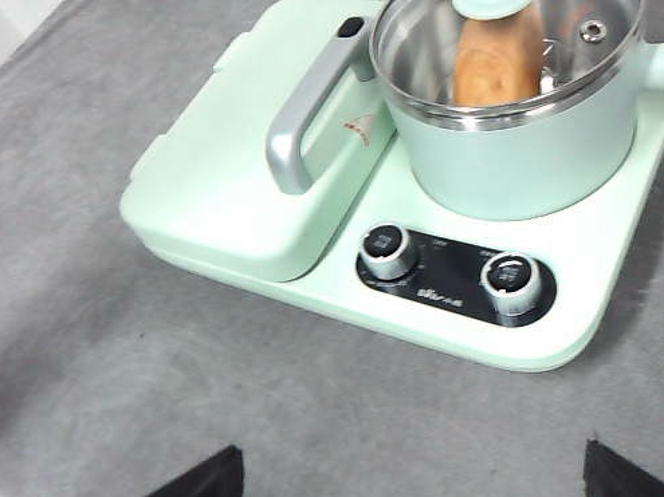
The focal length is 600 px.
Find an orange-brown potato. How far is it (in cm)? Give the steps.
Pixel: (499, 52)
Edge pixels: (456, 54), (542, 54)
Size in the image = 542 - 456 = 86 px
Real size: about 5.2 cm
Distance from the camera = focal length * real size / size in the image = 600 * 5.2 / 86 = 36.3 cm
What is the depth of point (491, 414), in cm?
38.7
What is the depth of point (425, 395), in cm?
40.5
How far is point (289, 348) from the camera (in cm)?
45.4
